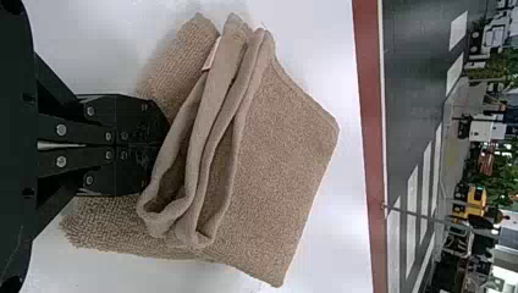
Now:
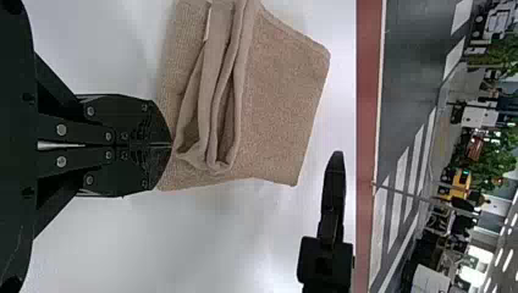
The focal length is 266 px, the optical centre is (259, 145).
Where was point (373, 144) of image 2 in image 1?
[381, 165]
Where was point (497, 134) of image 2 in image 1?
[508, 147]
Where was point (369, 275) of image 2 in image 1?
out of view
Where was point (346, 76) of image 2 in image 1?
[349, 99]
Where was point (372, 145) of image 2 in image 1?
[379, 166]
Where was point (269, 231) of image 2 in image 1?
out of view
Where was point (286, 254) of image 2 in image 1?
out of view
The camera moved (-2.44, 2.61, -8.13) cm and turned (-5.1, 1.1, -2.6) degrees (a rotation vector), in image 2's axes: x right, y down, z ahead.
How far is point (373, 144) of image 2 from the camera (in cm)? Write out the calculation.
In image 1: (381, 165)
Lens distortion: small
Corrected for the turn = (381, 165) rotated by (5.1, -1.1, 2.6) degrees = (374, 147)
Disparity in y = 147 − 144 = 3 px, too small to triangulate
Estimated depth ≈ 321.7 cm
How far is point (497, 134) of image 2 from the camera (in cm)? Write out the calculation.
In image 1: (508, 147)
Lens distortion: small
Corrected for the turn = (508, 147) rotated by (5.1, -1.1, 2.6) degrees = (499, 134)
Disparity in x = 499 − 497 = 2 px, too small to triangulate
Estimated depth ≈ 904.3 cm
